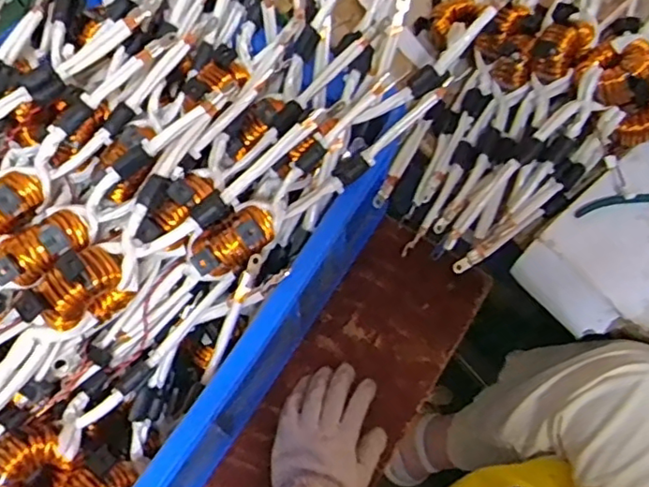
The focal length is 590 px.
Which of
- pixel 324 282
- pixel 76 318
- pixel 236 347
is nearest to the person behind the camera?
pixel 76 318

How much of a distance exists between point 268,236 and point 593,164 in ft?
1.258

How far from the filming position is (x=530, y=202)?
66.8 cm

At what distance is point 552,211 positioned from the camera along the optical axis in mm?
670

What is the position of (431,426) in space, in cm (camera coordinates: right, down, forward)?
(15.4, 26.4, 85.0)

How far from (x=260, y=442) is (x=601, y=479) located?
351 millimetres

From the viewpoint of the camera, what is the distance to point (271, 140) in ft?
1.891

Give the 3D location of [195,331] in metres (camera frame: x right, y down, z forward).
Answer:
(-0.128, 0.087, 0.593)

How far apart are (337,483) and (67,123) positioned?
1.435 feet

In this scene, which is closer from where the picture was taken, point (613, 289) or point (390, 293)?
point (613, 289)

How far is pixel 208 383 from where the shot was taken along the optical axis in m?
0.540

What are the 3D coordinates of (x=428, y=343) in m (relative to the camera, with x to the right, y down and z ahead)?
(0.126, 0.120, 0.712)

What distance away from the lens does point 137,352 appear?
0.556 m

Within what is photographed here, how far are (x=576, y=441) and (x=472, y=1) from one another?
54.1 cm

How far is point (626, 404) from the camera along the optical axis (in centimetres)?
51.4

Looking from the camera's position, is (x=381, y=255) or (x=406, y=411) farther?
(x=381, y=255)

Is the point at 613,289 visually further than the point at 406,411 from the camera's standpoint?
No

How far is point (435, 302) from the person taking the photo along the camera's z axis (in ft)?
2.458

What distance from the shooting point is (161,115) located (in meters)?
0.613

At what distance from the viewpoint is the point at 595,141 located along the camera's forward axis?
65.7 cm

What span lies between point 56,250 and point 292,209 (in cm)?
20.7

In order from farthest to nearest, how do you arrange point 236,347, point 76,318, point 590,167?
point 590,167, point 236,347, point 76,318

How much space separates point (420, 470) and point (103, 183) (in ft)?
1.985
